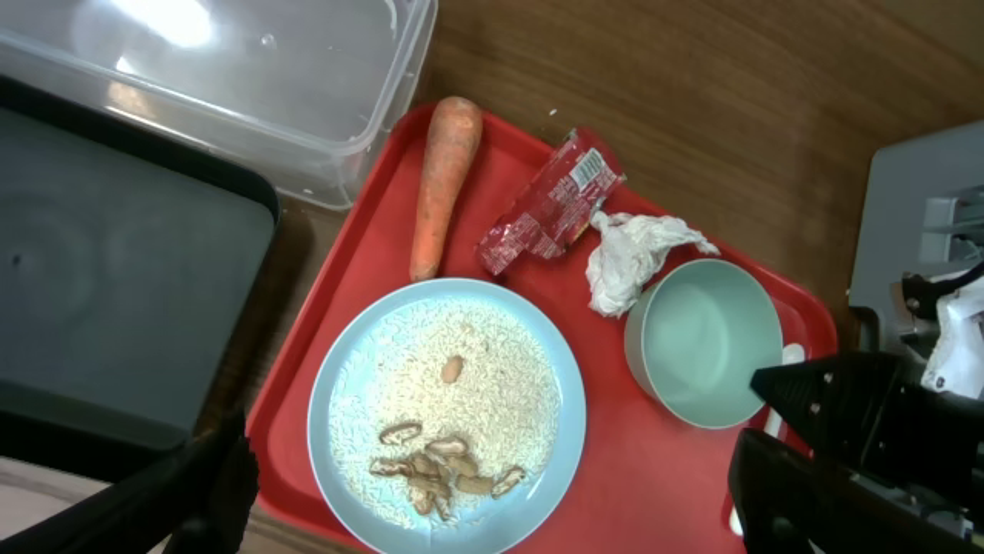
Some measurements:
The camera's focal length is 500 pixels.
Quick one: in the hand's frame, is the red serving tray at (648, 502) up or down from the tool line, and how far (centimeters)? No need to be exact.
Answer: Move the gripper 25 cm down.
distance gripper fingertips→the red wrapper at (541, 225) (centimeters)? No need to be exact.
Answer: It measures 27 cm.
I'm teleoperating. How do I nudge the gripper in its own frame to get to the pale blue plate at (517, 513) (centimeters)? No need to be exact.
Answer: Shift 2 cm right, 22 cm down and 16 cm forward.
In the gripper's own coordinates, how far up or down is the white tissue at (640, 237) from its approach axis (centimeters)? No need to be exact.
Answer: In the tool frame, the vertical correction needed to align with the white tissue at (640, 237) is 6 cm down.
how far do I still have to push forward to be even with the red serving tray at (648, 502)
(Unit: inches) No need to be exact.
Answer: That'd be 8 in.
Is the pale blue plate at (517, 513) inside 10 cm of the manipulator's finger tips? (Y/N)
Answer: N
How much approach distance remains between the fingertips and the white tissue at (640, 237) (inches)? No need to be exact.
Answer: 11 in ahead.
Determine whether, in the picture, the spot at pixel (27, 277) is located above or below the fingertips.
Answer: The spot at pixel (27, 277) appears above the fingertips in the picture.
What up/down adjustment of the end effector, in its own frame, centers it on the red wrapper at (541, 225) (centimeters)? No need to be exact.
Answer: The TCP, moving up or down in gripper coordinates to center on the red wrapper at (541, 225), needs to go 5 cm down.
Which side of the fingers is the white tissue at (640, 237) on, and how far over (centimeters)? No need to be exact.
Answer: 11 cm right, approximately.
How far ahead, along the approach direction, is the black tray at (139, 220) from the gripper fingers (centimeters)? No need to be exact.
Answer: Something like 22 cm.
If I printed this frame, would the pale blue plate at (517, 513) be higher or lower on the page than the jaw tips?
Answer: The pale blue plate at (517, 513) is lower in the frame.
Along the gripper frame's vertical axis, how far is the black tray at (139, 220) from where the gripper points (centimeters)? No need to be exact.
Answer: The up/down offset of the black tray at (139, 220) from the tool axis, in the tool frame, is 3 cm down.
